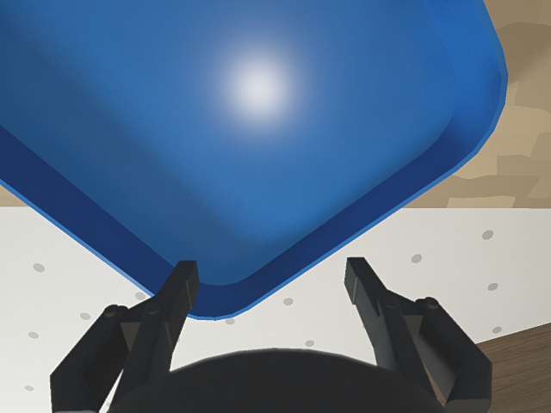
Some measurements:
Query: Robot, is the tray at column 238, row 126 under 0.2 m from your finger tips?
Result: Yes
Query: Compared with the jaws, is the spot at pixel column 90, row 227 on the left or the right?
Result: Left
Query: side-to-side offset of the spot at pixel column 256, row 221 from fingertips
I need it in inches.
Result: 0.4 in to the left
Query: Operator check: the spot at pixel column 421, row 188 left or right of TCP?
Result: Right
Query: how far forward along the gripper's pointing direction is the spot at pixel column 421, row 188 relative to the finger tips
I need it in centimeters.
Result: Around 4.6 cm
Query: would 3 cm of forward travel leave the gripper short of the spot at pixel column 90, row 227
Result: Yes
